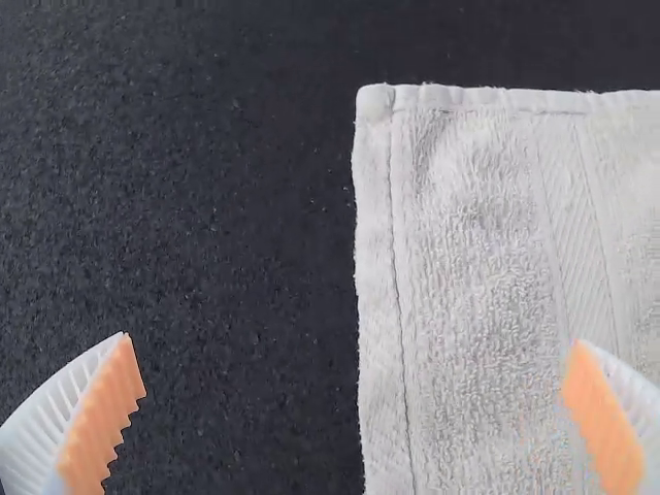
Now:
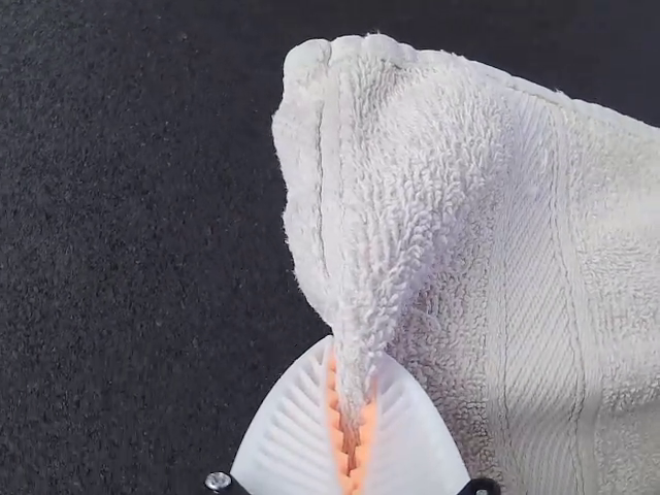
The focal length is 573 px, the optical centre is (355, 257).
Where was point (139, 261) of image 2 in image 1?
[181, 365]
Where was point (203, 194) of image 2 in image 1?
[251, 297]
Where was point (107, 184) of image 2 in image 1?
[149, 275]
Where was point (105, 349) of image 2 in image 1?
[145, 450]
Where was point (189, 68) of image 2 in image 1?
[239, 144]
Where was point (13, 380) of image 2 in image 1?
hidden
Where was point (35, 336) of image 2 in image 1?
hidden
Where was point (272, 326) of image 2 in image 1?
[318, 446]
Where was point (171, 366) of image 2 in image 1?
[212, 476]
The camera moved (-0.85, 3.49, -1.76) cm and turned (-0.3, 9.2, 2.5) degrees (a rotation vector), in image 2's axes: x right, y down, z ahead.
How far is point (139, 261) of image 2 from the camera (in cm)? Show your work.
Match in image 1: (181, 365)
Lens distortion: too large to triangulate
Estimated depth ≈ 17.8 cm
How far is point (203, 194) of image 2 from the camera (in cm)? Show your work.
Match in image 1: (251, 297)
Lens distortion: small
With the camera's turn undone = (251, 297) rotated by (0.3, -9.2, -2.5) degrees = (154, 302)
Disparity in y = 302 - 194 = 108 px
Pixels from centre = 302 - 257 = 45 px
Depth = (focal length * move down - pixels from centre * move ahead) / disparity = (573 * 3.49 - 45 * (-1.76)) / 108 = (1999.77 - (-79.2)) / 108 = 2078.97 / 108 = 19.2 cm
